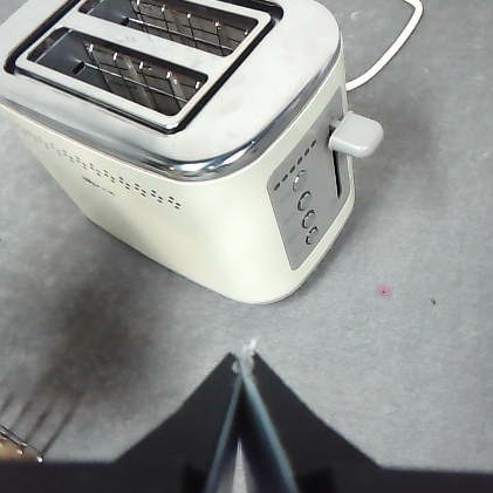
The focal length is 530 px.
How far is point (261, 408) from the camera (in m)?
0.099
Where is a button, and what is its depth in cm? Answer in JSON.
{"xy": [305, 200], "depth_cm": 34.8}
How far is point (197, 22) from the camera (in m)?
0.366
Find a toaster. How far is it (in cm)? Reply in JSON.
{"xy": [185, 134], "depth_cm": 29.3}
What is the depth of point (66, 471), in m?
0.057
